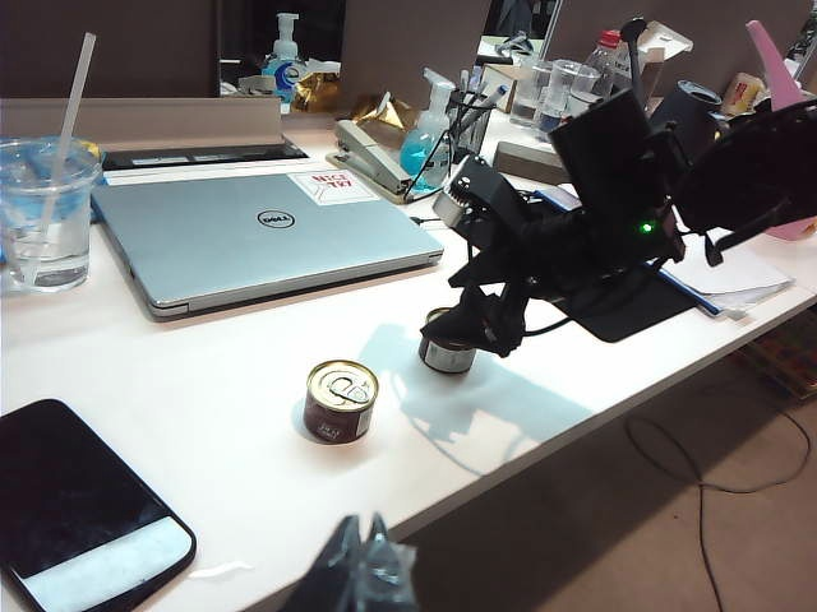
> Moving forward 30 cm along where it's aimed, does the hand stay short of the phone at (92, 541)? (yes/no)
No
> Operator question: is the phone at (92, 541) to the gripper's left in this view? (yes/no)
Yes
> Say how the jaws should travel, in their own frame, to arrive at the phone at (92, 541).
Left by 17.8 cm, then down by 19.8 cm, then forward by 15.9 cm
